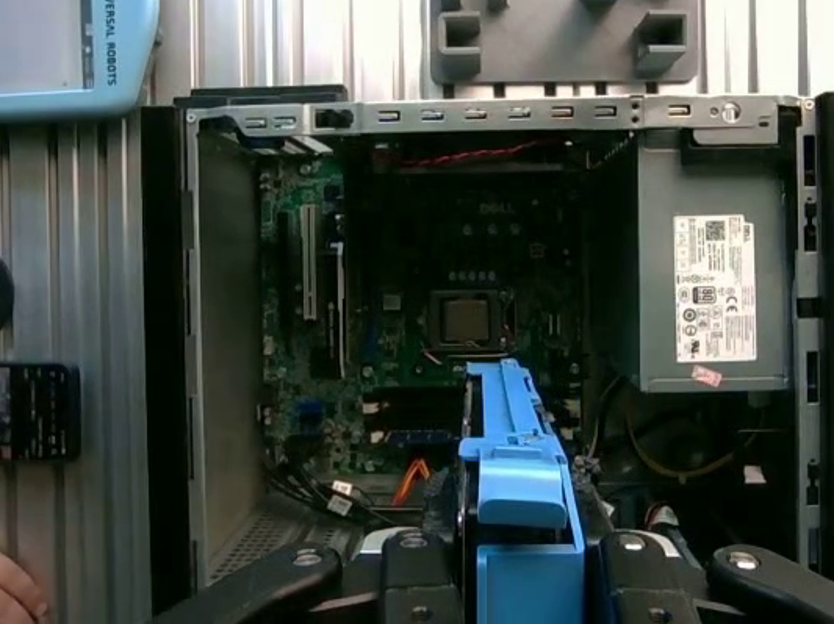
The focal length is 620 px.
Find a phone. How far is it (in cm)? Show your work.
Pixel: (25, 404)
Edge pixels: (26, 363), (26, 460)
Span in pixels = 460 - 363 = 97 px
Physical span ≈ 7.6 cm
Distance from the camera = focal length * physical span / span in pixels = 620 * 7.6 / 97 = 48.6 cm
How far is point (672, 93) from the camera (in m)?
0.479
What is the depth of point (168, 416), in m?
0.315
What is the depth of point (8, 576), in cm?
46.6
